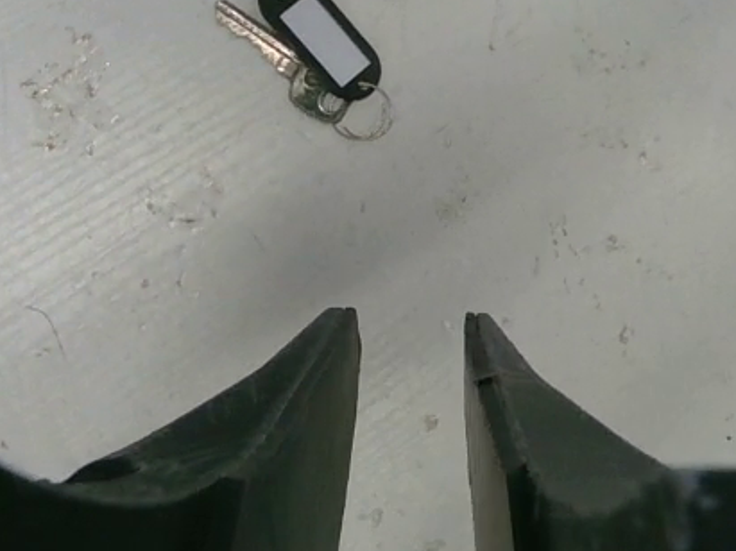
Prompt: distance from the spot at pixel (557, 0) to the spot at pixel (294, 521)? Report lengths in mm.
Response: 225 mm

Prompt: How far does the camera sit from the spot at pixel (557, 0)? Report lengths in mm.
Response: 263 mm

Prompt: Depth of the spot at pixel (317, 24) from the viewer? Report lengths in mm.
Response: 251 mm

